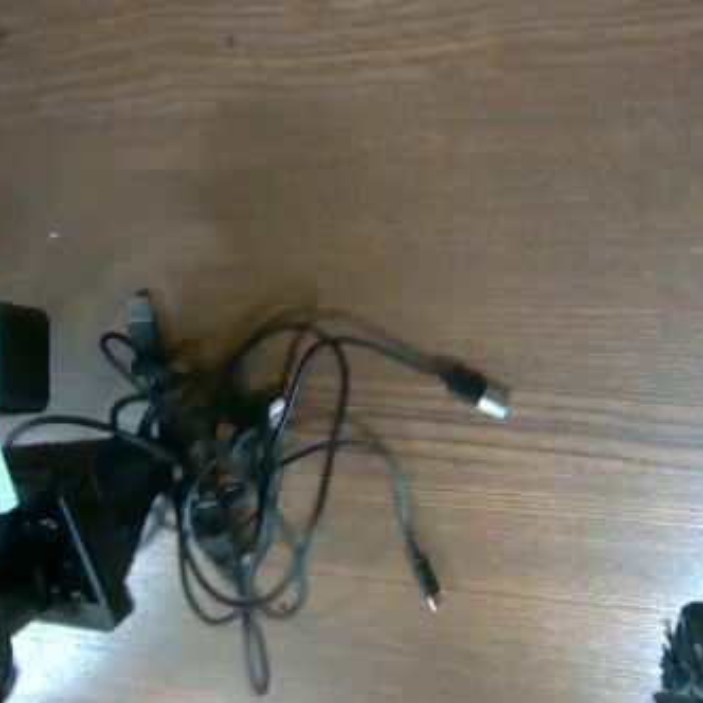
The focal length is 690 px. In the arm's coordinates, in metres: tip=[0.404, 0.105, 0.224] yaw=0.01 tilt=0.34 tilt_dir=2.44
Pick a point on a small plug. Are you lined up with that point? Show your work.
Small plug: pixel (471, 388)
Spot straight below the gripper: (478, 355)
Error right in the picture ≈ -0.003 m
Error up in the picture ≈ -0.016 m
Picture right, in the arm's axes = (cos(yaw), sin(yaw)) = (cos(0.01), sin(0.01)) = (1.000, 0.010)
Picture up, in the arm's axes = (-sin(yaw), cos(yaw)) = (-0.010, 1.000)
Move = error right × picture right + error up × picture up = -0.003 × (1.000, 0.010) + (-0.016) × (-0.010, 1.000) = (-0.003, -0.016) m
Goal = tip + move = (0.404, 0.105) + (-0.003, -0.016) = (0.401, 0.089) m
Length of the move = √((-0.003)² + (-0.016)²) = 0.016 m
Lined up (within 0.02 m)? 0.016 < 0.02, so yes
